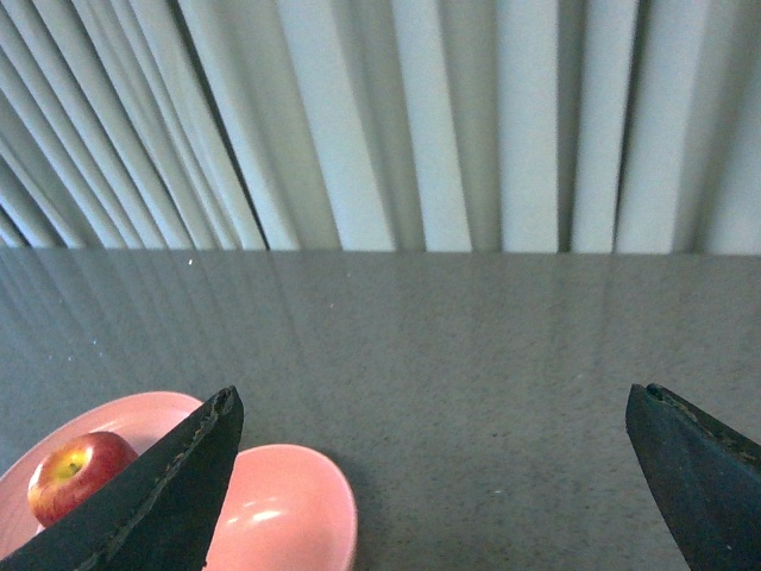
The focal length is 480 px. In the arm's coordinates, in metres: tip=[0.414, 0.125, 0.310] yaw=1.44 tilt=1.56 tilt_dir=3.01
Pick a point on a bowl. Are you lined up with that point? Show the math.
Bowl: pixel (287, 512)
Where the gripper would land if it went straight down: below the image
Offset right in the image ~ -0.119 m
Offset up in the image ~ 0.140 m
Image right, in the arm's axes = (cos(yaw), sin(yaw)) = (cos(1.44), sin(1.44)) = (0.130, 0.991)
Image up, in the arm's axes = (-sin(yaw), cos(yaw)) = (-0.991, 0.130)
Move = offset right * image right + offset up * image up = -0.119 * (0.130, 0.991) + 0.140 * (-0.991, 0.130) = (-0.154, -0.100) m
New position = tip + move = (0.414, 0.125) + (-0.154, -0.100) = (0.260, 0.025) m
Length of the move = sqrt((-0.154)**2 + (-0.100)**2) = 0.184 m
Lined up (within 0.02 m)? 0.184 >= 0.02, so no
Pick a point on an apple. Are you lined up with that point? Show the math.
Apple: pixel (74, 474)
Where the gripper would land if it went straight down: below the image
Offset right in the image ~ -0.271 m
Offset up in the image ~ 0.154 m
Image right, in the arm's axes = (cos(yaw), sin(yaw)) = (cos(1.44), sin(1.44)) = (0.130, 0.991)
Image up, in the arm's axes = (-sin(yaw), cos(yaw)) = (-0.991, 0.130)
Move = offset right * image right + offset up * image up = -0.271 * (0.130, 0.991) + 0.154 * (-0.991, 0.130) = (-0.188, -0.249) m
New position = tip + move = (0.414, 0.125) + (-0.188, -0.249) = (0.226, -0.124) m
Length of the move = sqrt((-0.188)**2 + (-0.249)**2) = 0.312 m
Lined up (within 0.02 m)? 0.312 >= 0.02, so no
